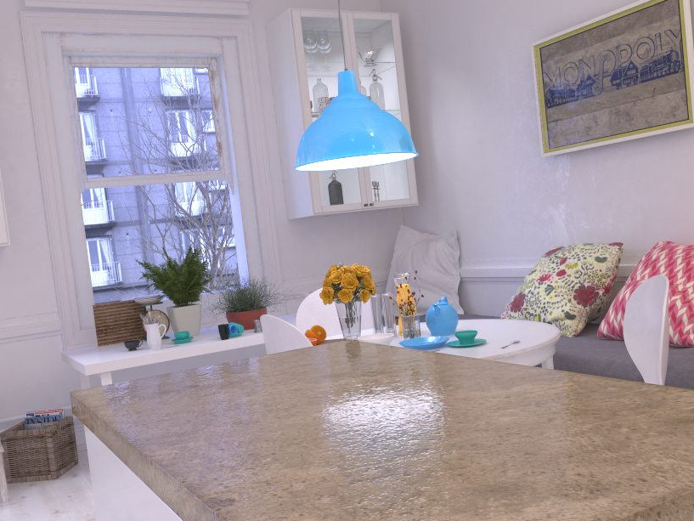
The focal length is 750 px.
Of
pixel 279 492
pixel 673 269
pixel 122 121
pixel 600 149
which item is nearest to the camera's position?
pixel 279 492

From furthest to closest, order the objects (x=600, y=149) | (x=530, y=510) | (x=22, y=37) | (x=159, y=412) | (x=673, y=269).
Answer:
(x=22, y=37), (x=600, y=149), (x=673, y=269), (x=159, y=412), (x=530, y=510)

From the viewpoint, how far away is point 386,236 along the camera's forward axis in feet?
18.2

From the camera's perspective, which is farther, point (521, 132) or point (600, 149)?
point (521, 132)

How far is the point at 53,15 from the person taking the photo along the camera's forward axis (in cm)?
445

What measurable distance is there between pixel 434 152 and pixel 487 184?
59 centimetres

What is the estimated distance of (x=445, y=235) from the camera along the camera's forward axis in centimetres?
519

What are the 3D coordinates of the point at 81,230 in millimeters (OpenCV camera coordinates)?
(-1605, -180, 4537)

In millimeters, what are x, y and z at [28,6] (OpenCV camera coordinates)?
(-1824, -1454, 4311)

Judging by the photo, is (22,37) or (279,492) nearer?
(279,492)

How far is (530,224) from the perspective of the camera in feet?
14.6

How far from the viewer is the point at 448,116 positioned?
5015mm

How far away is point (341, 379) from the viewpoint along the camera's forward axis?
134 cm

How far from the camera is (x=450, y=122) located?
5006mm

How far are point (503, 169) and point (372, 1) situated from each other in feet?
5.87

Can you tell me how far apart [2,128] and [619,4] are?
3.40m

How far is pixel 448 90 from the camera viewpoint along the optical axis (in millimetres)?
4994

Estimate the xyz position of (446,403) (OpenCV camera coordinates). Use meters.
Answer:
(0.14, 0.20, 1.08)

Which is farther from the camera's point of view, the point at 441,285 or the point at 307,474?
the point at 441,285

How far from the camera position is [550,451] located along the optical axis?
809mm

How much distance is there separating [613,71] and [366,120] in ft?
4.54

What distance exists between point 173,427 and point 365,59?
4.25m

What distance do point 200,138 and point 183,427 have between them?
4.13 metres
